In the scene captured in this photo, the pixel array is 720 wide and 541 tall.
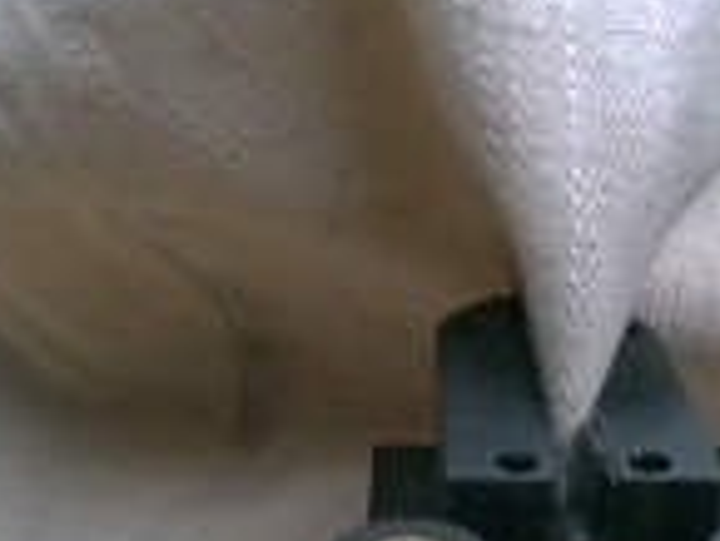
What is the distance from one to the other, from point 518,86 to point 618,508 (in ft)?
0.13

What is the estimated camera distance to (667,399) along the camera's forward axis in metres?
0.09

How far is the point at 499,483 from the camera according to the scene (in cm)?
7.9

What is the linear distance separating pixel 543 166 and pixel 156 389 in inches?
2.97

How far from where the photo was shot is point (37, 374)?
152 millimetres

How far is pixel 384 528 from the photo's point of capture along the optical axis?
7.5 centimetres

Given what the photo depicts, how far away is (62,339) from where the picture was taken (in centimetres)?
14.5

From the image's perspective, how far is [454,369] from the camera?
96 millimetres

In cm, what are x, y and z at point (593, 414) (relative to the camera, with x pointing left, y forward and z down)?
(-2.0, 9.1, 1.2)

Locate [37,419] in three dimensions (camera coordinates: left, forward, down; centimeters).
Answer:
(4.4, 15.0, 2.1)

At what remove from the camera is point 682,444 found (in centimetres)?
8.3

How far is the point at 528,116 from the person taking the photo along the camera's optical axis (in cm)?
9.6

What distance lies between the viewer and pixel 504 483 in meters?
0.08

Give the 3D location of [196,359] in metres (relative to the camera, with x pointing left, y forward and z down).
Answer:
(0.022, 0.147, 0.012)
